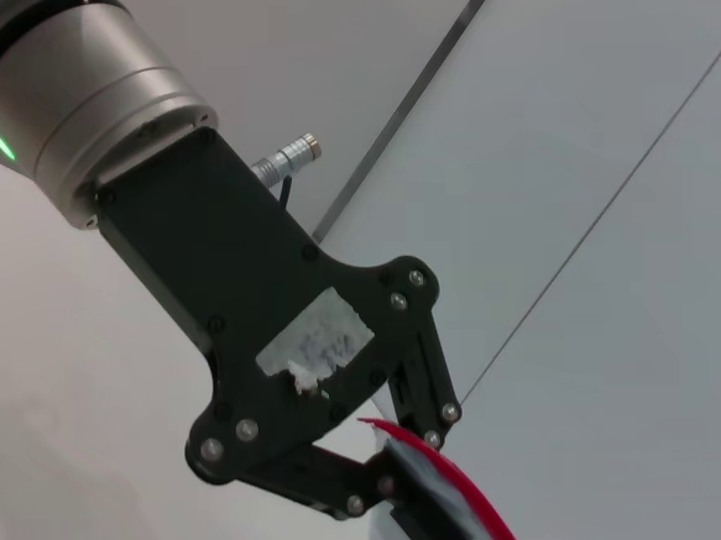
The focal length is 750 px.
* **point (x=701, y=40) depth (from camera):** 71.8 centimetres
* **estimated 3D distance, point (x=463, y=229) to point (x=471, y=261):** 4.8 centimetres
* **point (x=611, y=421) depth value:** 66.2 centimetres
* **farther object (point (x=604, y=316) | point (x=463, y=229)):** Point (x=463, y=229)
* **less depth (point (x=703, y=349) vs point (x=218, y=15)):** Point (x=703, y=349)
